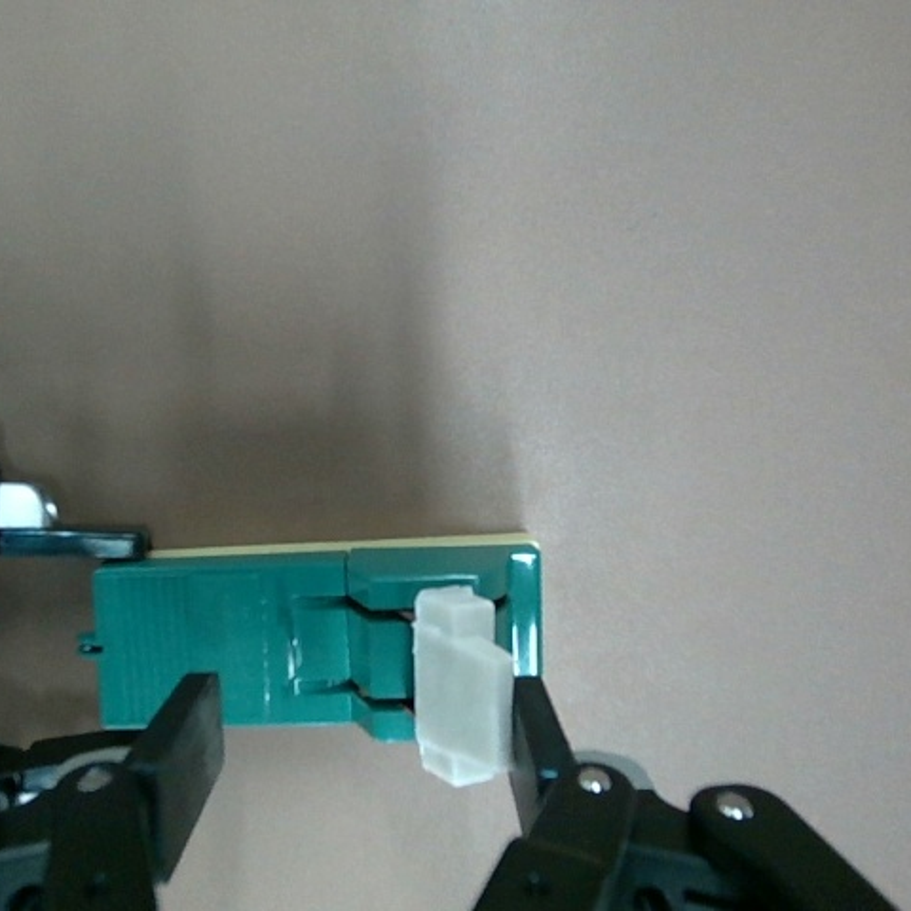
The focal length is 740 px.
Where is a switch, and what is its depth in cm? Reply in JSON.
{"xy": [219, 636], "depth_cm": 19.1}
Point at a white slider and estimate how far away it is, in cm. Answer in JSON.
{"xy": [462, 689], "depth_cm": 15.2}
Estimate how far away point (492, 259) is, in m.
0.22
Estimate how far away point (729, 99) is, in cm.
21.6
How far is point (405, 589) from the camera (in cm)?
17.5
